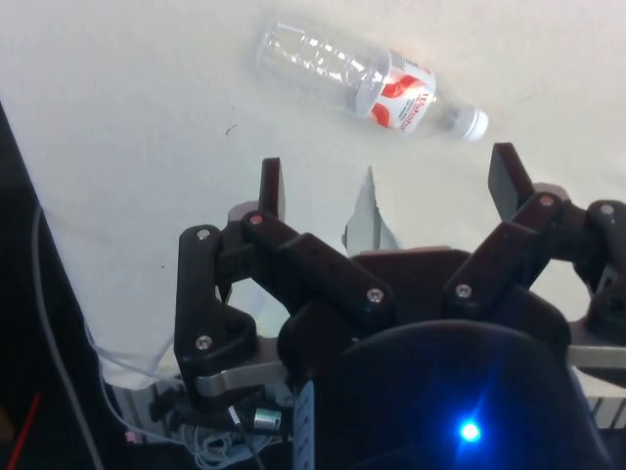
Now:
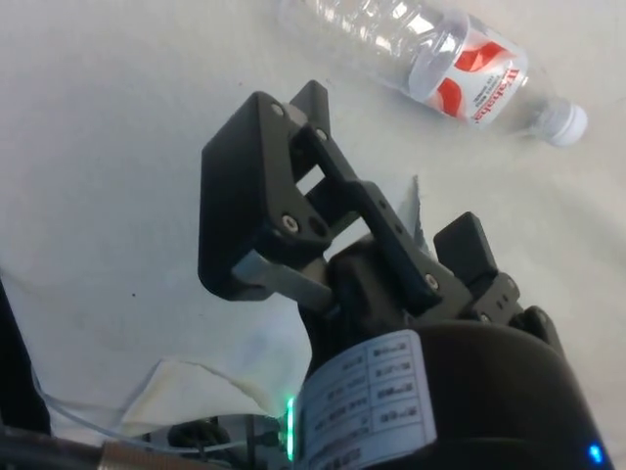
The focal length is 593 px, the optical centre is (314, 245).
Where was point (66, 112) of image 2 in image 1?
[106, 135]
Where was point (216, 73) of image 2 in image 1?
[214, 102]
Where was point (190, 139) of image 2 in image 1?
[198, 149]
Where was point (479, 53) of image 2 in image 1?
[398, 84]
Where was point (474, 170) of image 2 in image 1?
[414, 160]
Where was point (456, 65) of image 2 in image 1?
[382, 93]
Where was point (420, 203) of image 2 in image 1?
[375, 186]
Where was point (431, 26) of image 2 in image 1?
[363, 68]
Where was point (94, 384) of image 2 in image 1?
[136, 337]
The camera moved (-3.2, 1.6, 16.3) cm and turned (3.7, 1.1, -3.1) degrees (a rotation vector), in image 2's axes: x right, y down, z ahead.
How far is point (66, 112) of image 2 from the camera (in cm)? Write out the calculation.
Match in image 1: (106, 135)
Lens distortion: small
Without the rotation = (106, 135) rotated by (-3.7, -1.1, 3.1) degrees = (101, 162)
Shift in y = 162 - 112 = 50 px
Pixels from centre = 162 - 245 = -83 px
Depth = (focal length · move down - pixels from centre · move ahead) / shift = (593 · 1.6 - (-83) · 16.3) / 50 = (948.8 - (-1352.9)) / 50 = 2301.7 / 50 = 46.0 cm
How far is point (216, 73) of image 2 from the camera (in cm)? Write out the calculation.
Match in image 1: (214, 102)
Lens distortion: small
Without the rotation = (214, 102) rotated by (-3.7, -1.1, 3.1) degrees = (210, 136)
Shift in y = 136 - 73 = 63 px
Pixels from centre = 136 - 245 = -109 px
Depth = (focal length · move down - pixels from centre · move ahead) / shift = (593 · 1.6 - (-109) · 16.3) / 63 = (948.8 - (-1776.7)) / 63 = 2725.5 / 63 = 43.3 cm
